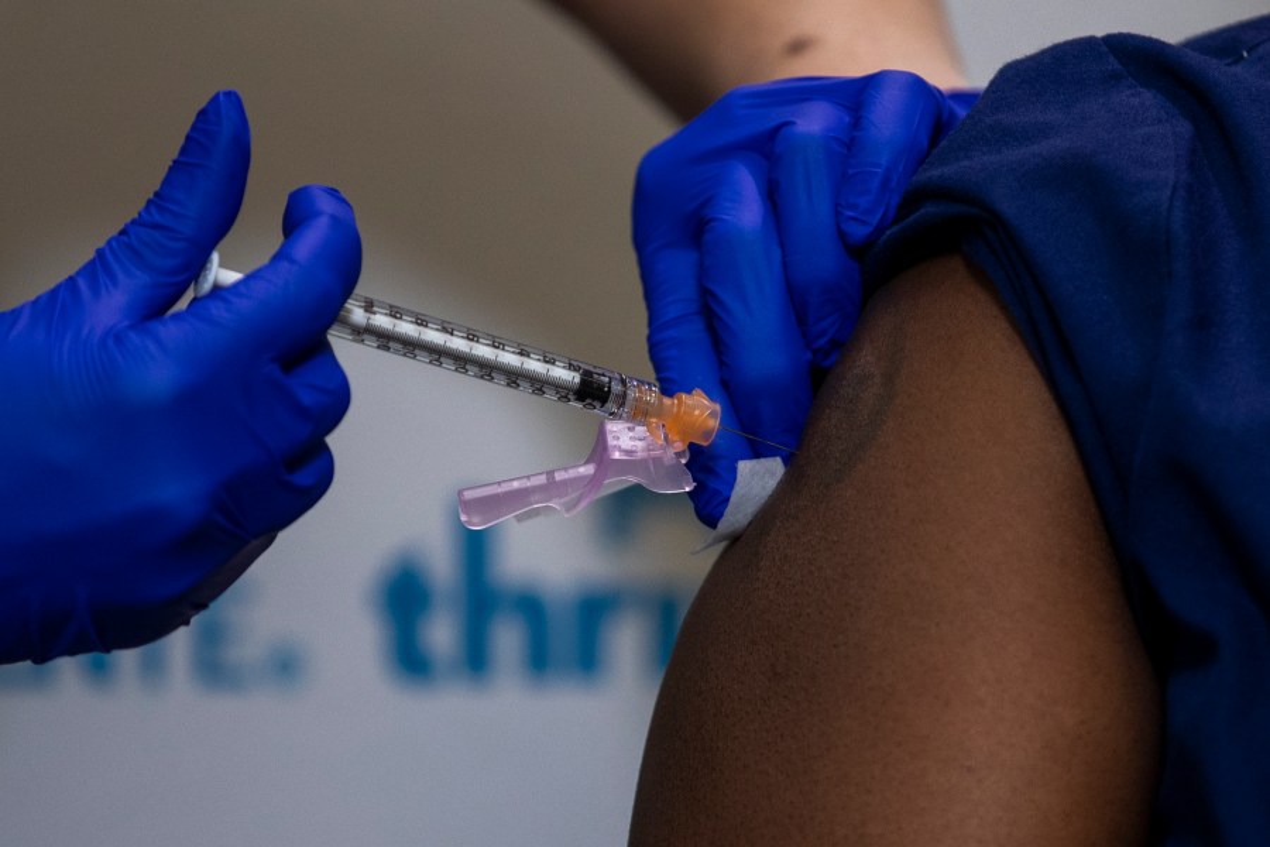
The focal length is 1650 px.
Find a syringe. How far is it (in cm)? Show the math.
Position in the image: (512, 363)
Edge pixels: (203, 270), (716, 427)
Size in pixels = sqrt((716 - 203)**2 + (427 - 270)**2) = 536 px
Real size ~ 10.6 cm
Depth = focal length * real size / size in pixels = 1650 * 10.6 / 536 = 32.6 cm
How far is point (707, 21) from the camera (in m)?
0.432
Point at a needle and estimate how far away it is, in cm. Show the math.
Position in the image: (757, 439)
Edge pixels: (718, 425), (796, 452)
Size in pixels = sqrt((796 - 718)**2 + (452 - 425)**2) = 83 px
Real size ~ 1.6 cm
Depth = focal length * real size / size in pixels = 1650 * 1.6 / 83 = 31.8 cm
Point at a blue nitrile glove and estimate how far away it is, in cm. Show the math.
Position in the image: (773, 244)
Edge pixels: (697, 515), (845, 79)
Size in pixels = sqrt((845 - 697)**2 + (515 - 79)**2) = 460 px
Real size ~ 9.6 cm
Depth = focal length * real size / size in pixels = 1650 * 9.6 / 460 = 34.4 cm
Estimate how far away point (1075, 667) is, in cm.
25.8
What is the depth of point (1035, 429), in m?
0.268
